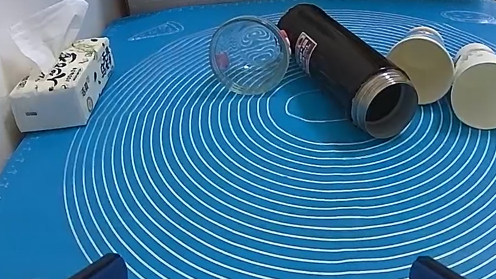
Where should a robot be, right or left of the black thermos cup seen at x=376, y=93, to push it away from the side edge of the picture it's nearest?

Right.

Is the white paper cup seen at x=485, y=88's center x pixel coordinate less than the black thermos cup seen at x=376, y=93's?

No.

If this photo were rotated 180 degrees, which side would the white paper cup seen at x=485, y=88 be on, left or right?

Left.

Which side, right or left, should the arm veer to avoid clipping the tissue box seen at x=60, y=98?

Right.

